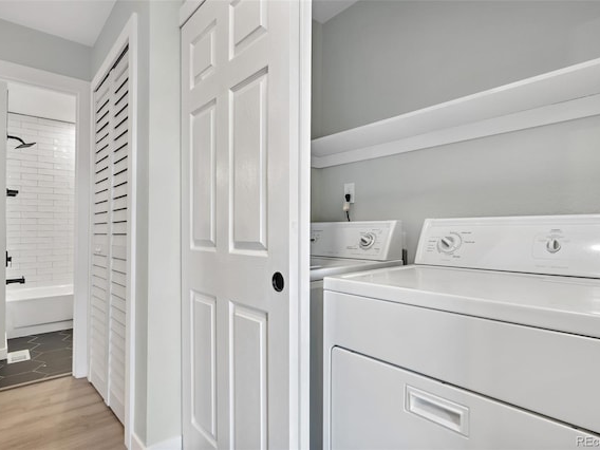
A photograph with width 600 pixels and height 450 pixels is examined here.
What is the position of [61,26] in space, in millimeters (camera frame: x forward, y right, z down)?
(2333, -1598, -1329)

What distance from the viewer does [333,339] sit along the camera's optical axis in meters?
1.05

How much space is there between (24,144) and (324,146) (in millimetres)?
4041

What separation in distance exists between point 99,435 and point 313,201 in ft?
5.87

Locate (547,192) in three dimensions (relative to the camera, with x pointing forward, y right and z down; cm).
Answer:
(133, 97, -13)

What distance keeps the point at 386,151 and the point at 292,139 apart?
101 centimetres

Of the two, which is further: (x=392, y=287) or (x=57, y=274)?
(x=57, y=274)

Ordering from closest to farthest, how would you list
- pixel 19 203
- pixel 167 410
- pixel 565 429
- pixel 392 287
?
1. pixel 565 429
2. pixel 392 287
3. pixel 167 410
4. pixel 19 203

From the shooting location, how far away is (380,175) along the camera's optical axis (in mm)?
1946

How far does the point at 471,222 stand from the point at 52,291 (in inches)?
195

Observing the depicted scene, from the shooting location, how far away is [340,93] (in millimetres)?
2288

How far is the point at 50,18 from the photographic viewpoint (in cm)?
225

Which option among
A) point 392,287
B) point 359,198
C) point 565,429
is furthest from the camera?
point 359,198

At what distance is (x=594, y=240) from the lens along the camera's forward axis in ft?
3.52

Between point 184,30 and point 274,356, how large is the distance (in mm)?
1496

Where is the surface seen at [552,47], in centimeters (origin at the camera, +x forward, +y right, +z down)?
(133, 100, -70)

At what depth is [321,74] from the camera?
2445mm

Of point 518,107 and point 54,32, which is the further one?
point 54,32

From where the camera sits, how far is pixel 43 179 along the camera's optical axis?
14.9 ft

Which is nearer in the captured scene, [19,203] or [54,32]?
[54,32]

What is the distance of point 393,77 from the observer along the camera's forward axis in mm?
1945

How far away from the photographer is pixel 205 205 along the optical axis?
57.3 inches

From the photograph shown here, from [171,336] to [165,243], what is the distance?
0.43m
